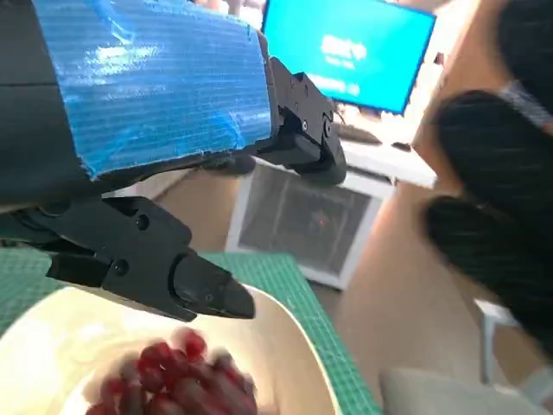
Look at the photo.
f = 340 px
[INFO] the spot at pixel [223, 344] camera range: 33.2 centimetres.
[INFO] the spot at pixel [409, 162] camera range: 115.4 centimetres.
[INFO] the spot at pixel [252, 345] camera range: 32.7 centimetres.
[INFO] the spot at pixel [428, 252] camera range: 223.9 centimetres.
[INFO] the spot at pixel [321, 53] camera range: 115.2 centimetres.
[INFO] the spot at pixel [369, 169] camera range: 111.3 centimetres.
